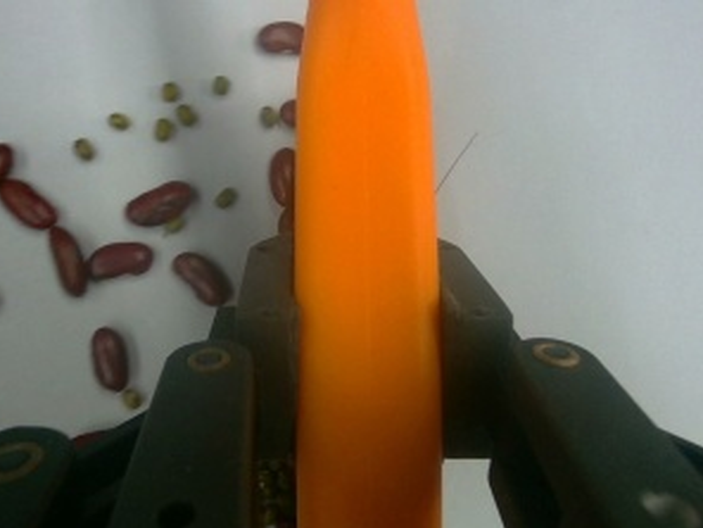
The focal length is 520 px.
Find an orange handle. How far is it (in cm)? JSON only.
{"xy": [366, 267], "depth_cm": 6.5}
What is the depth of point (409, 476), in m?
0.063
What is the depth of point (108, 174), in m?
0.127
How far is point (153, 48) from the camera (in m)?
0.133
